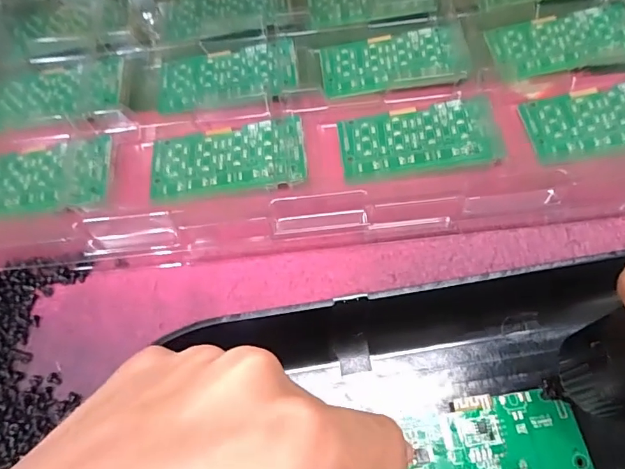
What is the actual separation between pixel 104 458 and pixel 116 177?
0.199 m

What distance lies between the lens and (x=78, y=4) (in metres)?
0.360

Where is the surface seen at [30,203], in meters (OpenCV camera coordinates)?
(-0.165, -0.018, 0.274)

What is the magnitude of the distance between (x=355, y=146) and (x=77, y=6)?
24.9 cm

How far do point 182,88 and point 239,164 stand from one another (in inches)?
3.21

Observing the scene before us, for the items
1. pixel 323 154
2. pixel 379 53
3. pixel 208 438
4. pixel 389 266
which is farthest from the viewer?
pixel 379 53

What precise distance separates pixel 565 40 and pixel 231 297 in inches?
10.90

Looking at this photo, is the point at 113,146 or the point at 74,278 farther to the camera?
the point at 113,146

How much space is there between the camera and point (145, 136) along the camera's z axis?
298 mm

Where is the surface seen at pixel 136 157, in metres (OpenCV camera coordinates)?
(-0.109, -0.048, 0.291)

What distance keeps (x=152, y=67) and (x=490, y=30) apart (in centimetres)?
23.7

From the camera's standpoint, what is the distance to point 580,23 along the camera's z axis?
0.320 meters

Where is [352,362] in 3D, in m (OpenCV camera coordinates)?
(0.019, 0.062, 0.227)

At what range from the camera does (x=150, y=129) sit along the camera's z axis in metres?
0.301

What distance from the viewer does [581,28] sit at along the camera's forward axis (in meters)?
0.318

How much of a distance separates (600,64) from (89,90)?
33.4 cm

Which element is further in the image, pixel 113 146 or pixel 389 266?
pixel 113 146

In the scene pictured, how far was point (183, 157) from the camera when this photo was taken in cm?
28.8

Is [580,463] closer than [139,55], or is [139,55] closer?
[580,463]

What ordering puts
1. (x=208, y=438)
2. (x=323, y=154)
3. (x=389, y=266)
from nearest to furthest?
1. (x=208, y=438)
2. (x=389, y=266)
3. (x=323, y=154)

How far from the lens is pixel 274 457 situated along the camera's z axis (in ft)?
0.380

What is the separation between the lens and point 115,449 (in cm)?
11.8

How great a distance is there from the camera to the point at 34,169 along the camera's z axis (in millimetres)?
287
